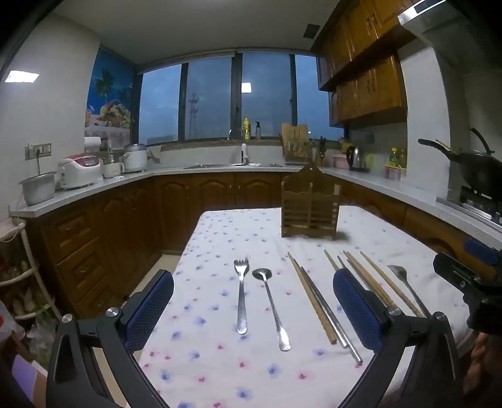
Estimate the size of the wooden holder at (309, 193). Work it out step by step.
Actual span ≈ 19.1 cm
Edges: (308, 236), (312, 163)
Apparent span = √((312 - 308)² + (236 - 163)²) = 73 px
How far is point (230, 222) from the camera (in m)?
0.589
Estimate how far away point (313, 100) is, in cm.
188.5
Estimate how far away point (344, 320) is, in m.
0.213
